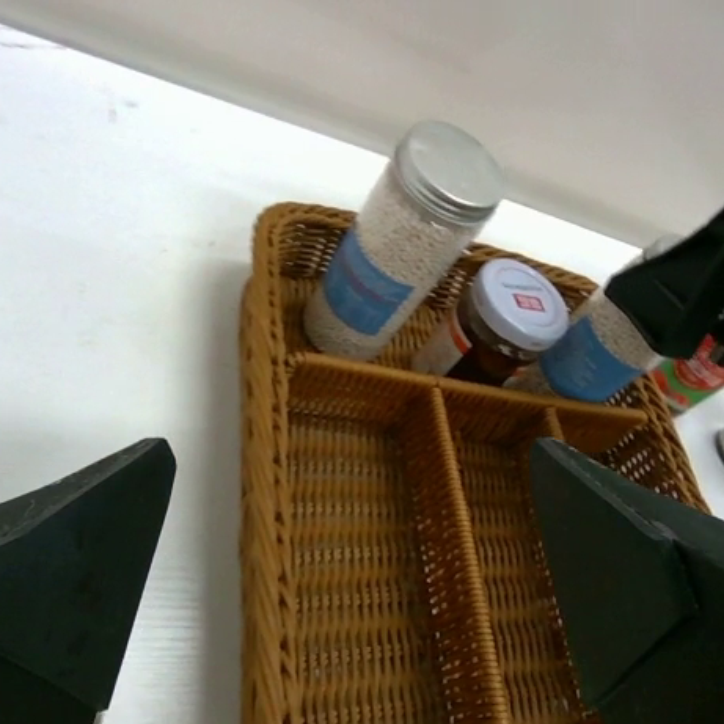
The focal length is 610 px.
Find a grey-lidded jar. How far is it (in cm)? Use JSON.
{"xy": [435, 195], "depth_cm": 28.7}
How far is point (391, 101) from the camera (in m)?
0.568
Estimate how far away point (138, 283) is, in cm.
37.8
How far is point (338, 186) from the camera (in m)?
0.517
